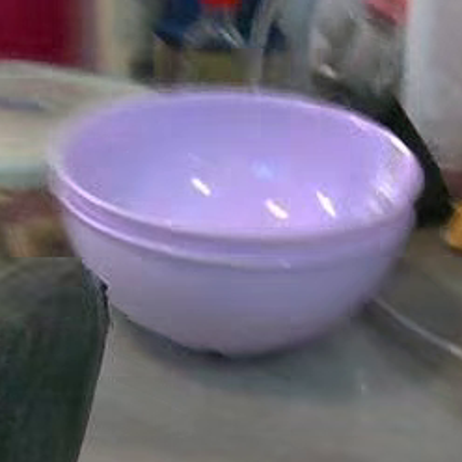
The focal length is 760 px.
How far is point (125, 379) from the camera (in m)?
0.28
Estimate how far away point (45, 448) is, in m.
0.08
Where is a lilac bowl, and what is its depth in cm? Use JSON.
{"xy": [237, 215], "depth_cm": 33.2}
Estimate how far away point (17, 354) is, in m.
0.07
